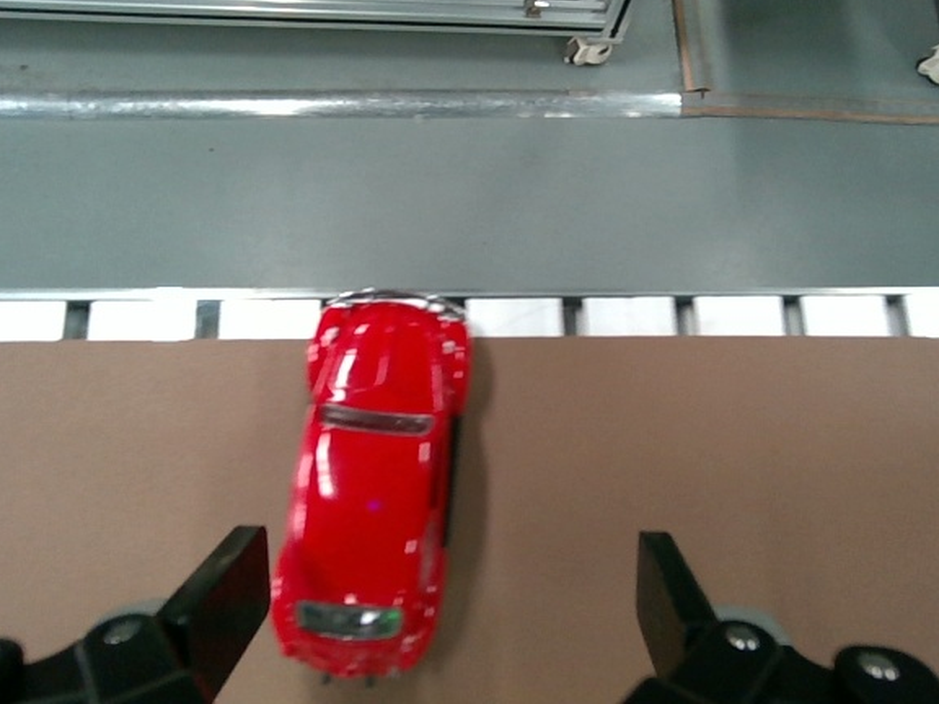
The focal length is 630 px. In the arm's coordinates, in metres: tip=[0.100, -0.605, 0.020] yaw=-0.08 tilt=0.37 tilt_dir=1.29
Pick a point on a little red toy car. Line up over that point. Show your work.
Little red toy car: pixel (359, 574)
Spot straight below the gripper: (456, 535)
Error right in the image ≈ -0.025 m
Error up in the image ≈ -0.006 m
Image right, in the arm's axes = (cos(yaw), sin(yaw)) = (cos(-0.08), sin(-0.08)) = (0.997, -0.080)
Image up, in the arm's axes = (-sin(yaw), cos(yaw)) = (0.080, 0.997)
Move = error right × image right + error up × image up = -0.025 × (0.997, -0.080) + (-0.006) × (0.080, 0.997) = (-0.025, -0.004) m
New position = tip + move = (0.100, -0.605) + (-0.025, -0.004) = (0.075, -0.609) m
Distance to move = √((-0.025)² + (-0.004)²) = 0.025 m
Already lined up (within 0.02 m)? 0.025 ≥ 0.02, so no
